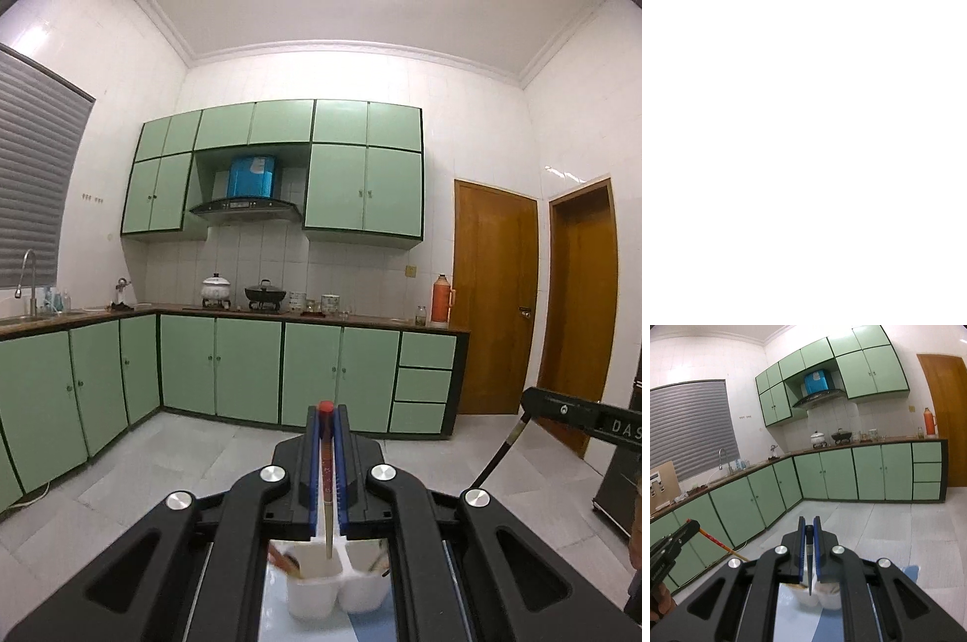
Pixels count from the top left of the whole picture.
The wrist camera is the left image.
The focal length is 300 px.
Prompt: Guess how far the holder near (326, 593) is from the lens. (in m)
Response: approximately 0.264 m

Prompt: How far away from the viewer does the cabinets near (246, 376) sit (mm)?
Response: approximately 1946 mm

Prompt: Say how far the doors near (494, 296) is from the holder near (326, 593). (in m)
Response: approximately 2.586 m

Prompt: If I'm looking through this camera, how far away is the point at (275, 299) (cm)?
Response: approximately 213.5 cm

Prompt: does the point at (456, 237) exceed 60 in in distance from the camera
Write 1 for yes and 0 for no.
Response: 1

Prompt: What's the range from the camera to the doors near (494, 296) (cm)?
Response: approximately 230.6 cm

